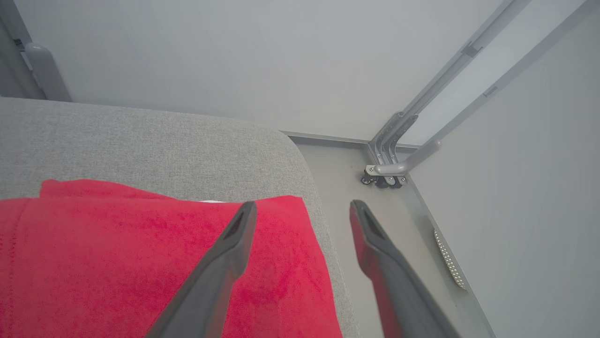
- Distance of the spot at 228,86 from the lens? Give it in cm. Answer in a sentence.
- From where the picture was taken, the spot at 228,86 is about 57.5 centimetres away.
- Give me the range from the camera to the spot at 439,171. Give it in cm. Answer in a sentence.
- The distance from the camera to the spot at 439,171 is 69.3 centimetres.
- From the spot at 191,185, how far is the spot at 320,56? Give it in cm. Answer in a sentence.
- Going straight from the spot at 191,185 to the spot at 320,56 covers 44.9 centimetres.
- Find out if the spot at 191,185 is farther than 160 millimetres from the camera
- Yep.
